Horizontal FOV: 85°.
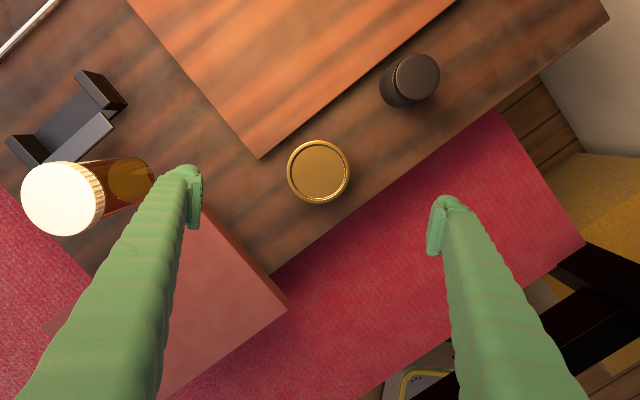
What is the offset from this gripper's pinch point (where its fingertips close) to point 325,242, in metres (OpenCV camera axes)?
(0.013, 0.073, 0.342)

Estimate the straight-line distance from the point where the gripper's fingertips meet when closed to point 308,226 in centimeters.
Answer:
20.4

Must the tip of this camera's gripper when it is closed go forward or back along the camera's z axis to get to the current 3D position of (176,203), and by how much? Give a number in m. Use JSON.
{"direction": "back", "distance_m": 0.100}

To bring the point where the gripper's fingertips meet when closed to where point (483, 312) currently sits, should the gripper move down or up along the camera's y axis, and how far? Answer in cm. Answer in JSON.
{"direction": "down", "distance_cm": 3.2}

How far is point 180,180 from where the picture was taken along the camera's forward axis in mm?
262

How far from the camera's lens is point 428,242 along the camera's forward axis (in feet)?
0.886

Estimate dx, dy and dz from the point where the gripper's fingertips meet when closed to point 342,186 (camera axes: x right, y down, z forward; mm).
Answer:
(31, -23, 136)

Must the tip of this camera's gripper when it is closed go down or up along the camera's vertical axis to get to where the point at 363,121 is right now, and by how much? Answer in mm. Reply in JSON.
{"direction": "up", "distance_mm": 112}

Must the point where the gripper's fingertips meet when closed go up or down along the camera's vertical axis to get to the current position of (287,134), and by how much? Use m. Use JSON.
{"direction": "up", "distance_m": 0.091}

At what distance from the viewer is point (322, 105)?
0.451 meters

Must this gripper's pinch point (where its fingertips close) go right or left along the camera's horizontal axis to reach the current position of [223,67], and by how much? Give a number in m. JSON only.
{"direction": "left", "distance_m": 0.119}

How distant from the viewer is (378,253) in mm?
650

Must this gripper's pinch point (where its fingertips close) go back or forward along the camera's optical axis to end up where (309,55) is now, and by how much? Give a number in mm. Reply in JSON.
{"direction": "forward", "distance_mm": 136}

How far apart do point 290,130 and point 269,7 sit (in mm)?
149

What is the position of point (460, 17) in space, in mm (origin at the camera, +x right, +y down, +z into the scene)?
(180, -233, 448)

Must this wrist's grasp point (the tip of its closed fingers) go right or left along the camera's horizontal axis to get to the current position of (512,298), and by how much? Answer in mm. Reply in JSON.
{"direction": "right", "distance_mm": 74}

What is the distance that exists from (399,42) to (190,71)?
10.42 inches

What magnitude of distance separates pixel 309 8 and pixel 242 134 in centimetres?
17.5

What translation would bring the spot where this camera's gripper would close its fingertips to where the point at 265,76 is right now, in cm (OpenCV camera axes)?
(-6.6, -16.2, 14.1)

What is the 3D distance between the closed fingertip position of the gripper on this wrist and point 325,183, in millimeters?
140
